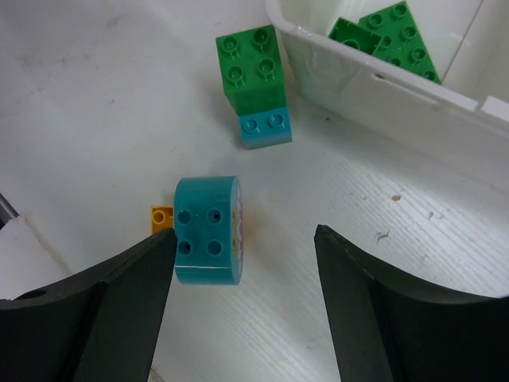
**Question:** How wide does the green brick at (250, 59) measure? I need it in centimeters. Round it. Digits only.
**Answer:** 3

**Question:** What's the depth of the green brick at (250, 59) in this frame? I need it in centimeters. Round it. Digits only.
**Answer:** 16

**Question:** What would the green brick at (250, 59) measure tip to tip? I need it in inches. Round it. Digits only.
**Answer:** 2

